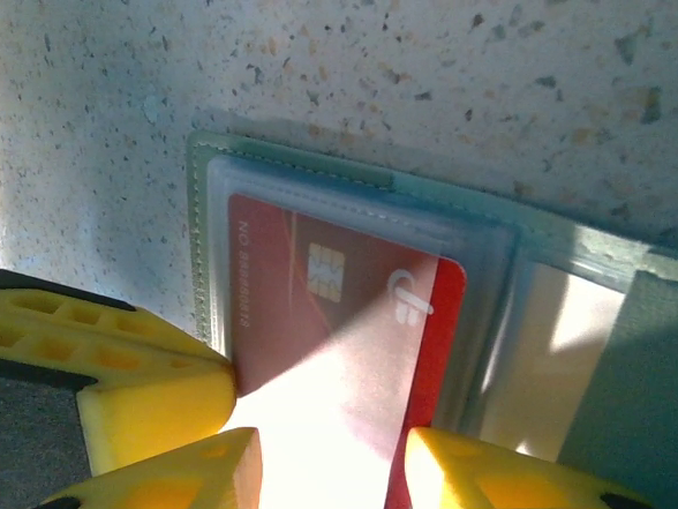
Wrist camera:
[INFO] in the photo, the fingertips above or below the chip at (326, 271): below
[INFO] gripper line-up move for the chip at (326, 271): 2 mm to the left / 33 mm up
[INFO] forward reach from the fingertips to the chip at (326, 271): 16 mm
